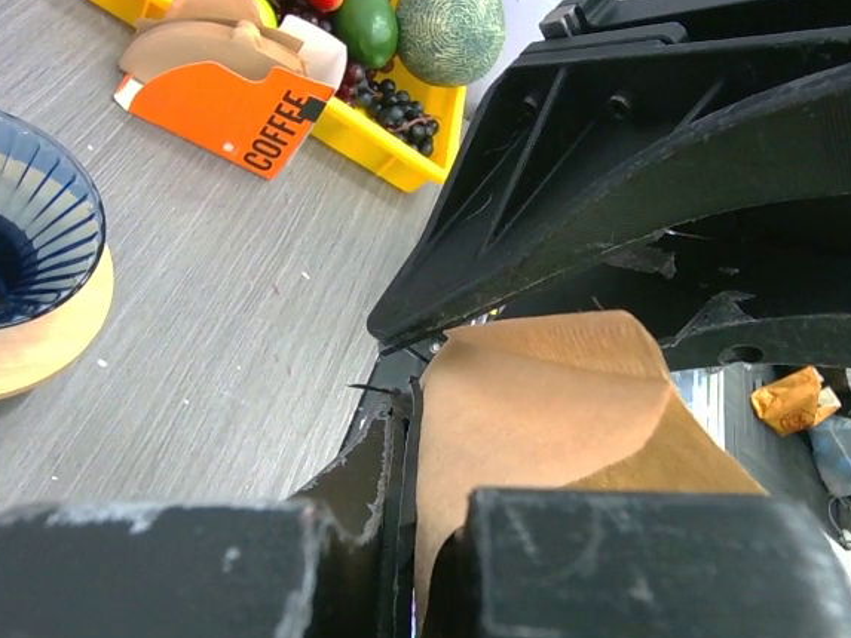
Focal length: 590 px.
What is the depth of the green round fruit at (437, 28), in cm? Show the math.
Physical size ~ 10.7 cm
Opposite edges: (400, 28), (504, 28)
Size in pixels = 504 - 400 = 104 px
Depth = focal length * physical size / size in pixels = 590 * 10.7 / 104 = 60.7 cm
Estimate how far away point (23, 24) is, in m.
0.444
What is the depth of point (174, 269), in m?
0.455
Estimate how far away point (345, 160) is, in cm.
60.6
